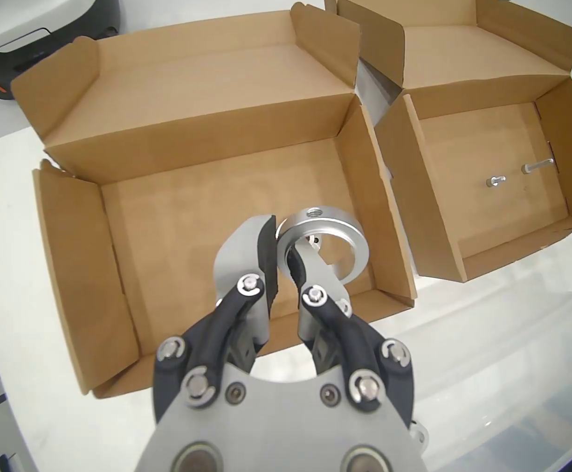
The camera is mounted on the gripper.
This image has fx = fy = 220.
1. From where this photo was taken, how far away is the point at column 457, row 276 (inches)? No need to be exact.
9 inches
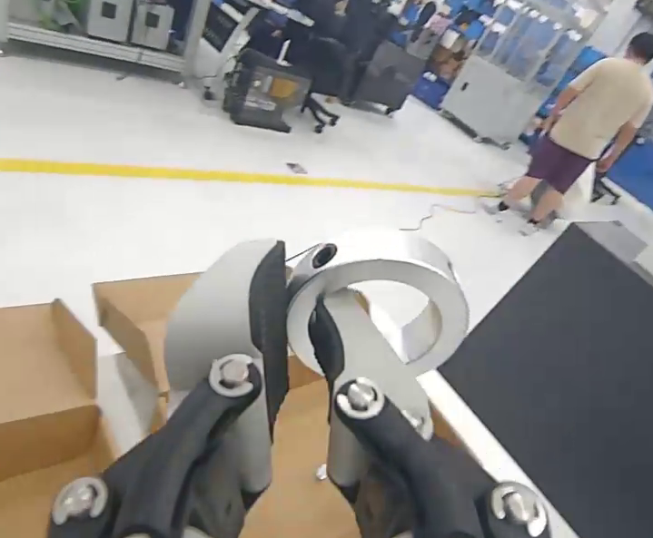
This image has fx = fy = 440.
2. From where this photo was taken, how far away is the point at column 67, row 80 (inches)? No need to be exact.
94 inches
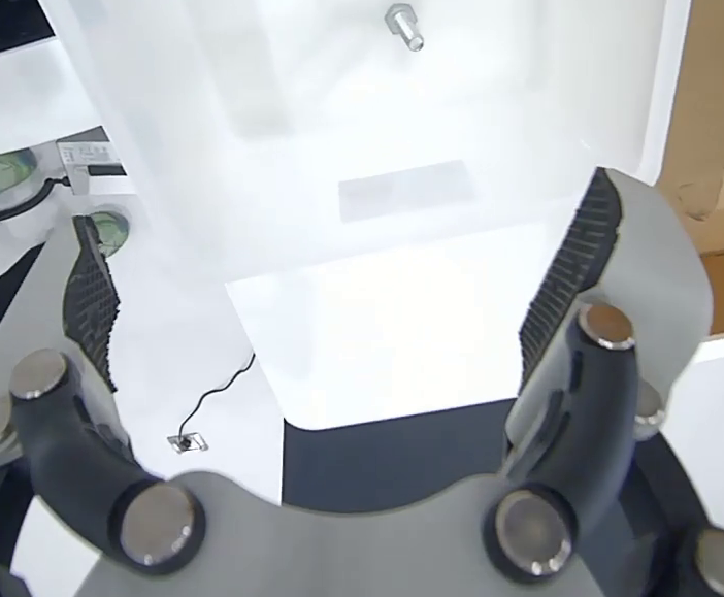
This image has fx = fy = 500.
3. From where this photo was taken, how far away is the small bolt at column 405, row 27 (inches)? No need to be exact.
8 inches
